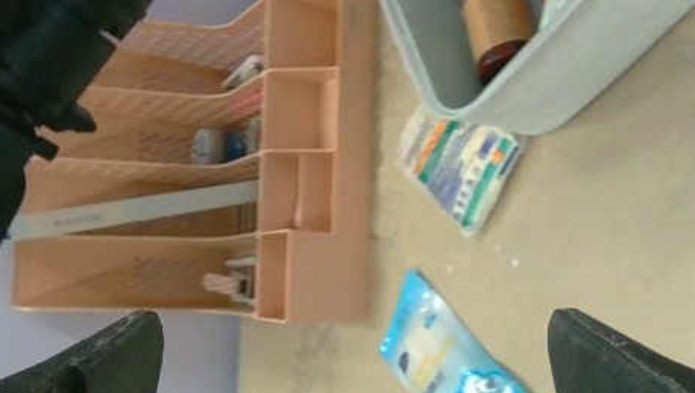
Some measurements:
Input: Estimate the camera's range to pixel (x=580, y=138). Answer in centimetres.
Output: 44.7
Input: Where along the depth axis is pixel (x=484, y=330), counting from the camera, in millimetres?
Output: 501
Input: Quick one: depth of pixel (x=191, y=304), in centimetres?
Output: 83.2
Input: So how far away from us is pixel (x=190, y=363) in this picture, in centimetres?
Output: 87.1
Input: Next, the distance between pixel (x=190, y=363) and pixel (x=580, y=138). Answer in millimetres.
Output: 620
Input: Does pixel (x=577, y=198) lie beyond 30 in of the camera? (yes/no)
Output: No
